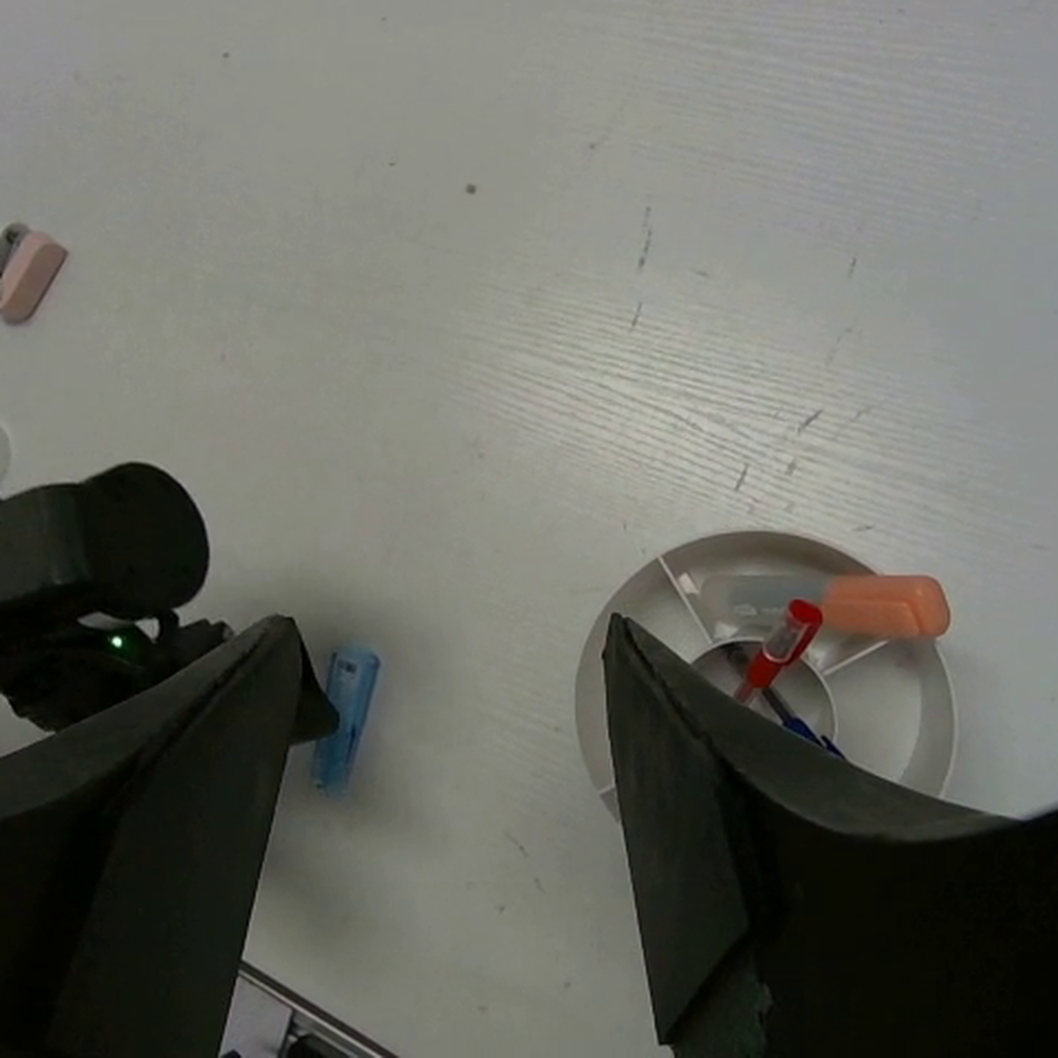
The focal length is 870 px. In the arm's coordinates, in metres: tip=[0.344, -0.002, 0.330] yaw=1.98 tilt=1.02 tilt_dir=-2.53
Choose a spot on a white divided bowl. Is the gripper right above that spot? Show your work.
White divided bowl: at (876, 695)
Where the gripper would land: (672, 631)
Error right in the picture ≈ 0.095 m
Error up in the picture ≈ -0.029 m
Picture right, in the arm's axes = (cos(yaw), sin(yaw)) = (cos(1.98), sin(1.98)) = (-0.398, 0.917)
Picture up, in the arm's axes = (-sin(yaw), cos(yaw)) = (-0.917, -0.398)
Move = error right * picture right + error up * picture up = 0.095 * (-0.398, 0.917) + (-0.029) * (-0.917, -0.398) = (-0.011, 0.099) m
Goal = tip + move = (0.344, -0.002) + (-0.011, 0.099) = (0.333, 0.097) m
Length of the move = sqrt((-0.011)^2 + 0.099^2) = 0.100 m
Lined up (within 0.02 m)? 0.100 >= 0.02, so no
